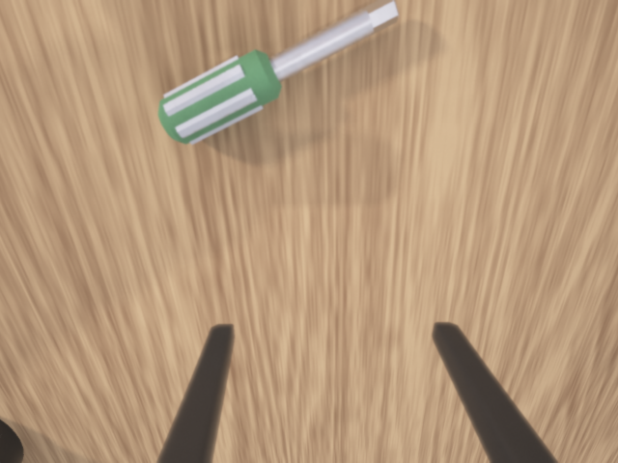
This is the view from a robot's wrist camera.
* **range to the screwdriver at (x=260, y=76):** 13.5 centimeters
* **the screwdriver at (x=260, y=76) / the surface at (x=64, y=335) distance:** 17.5 centimeters
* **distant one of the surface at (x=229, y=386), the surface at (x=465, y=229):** The surface at (x=229, y=386)
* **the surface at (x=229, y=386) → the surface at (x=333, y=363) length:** 6.5 centimeters
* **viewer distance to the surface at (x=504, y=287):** 21.3 centimeters
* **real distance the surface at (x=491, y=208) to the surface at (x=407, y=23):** 9.6 centimeters
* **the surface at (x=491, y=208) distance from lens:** 18.9 centimeters
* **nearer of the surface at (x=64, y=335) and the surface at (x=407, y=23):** The surface at (x=407, y=23)
